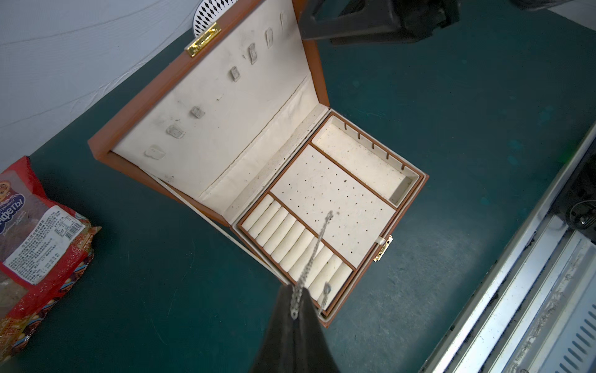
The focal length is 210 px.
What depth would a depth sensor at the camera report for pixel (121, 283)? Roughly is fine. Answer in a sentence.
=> Pixel (121, 283) sits about 336 mm away.
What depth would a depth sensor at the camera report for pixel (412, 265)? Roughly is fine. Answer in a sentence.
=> Pixel (412, 265) sits about 308 mm away.
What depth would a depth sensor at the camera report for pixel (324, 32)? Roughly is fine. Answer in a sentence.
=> Pixel (324, 32) sits about 151 mm away.
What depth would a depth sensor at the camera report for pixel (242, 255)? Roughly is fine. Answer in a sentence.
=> Pixel (242, 255) sits about 333 mm away.
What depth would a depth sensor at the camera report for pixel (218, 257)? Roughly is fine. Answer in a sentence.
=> Pixel (218, 257) sits about 335 mm away.
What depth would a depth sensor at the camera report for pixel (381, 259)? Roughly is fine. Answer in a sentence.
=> Pixel (381, 259) sits about 313 mm away.
